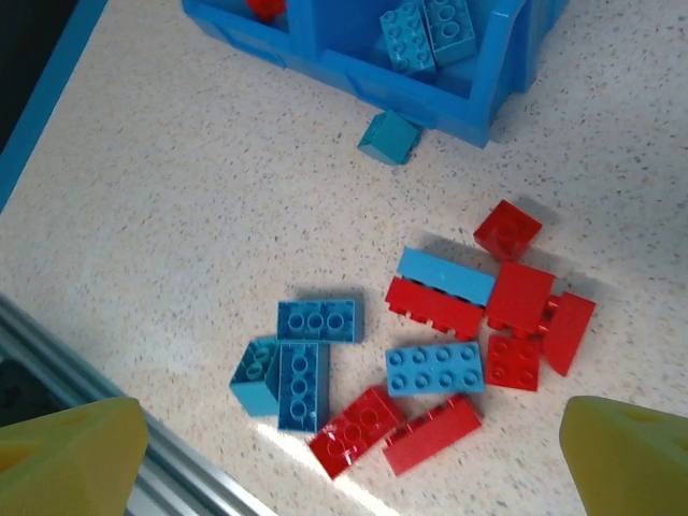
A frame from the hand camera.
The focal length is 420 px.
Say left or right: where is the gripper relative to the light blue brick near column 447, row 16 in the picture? Left
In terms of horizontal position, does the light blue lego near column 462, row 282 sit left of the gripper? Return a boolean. False
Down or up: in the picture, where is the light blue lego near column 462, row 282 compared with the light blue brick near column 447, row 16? Down
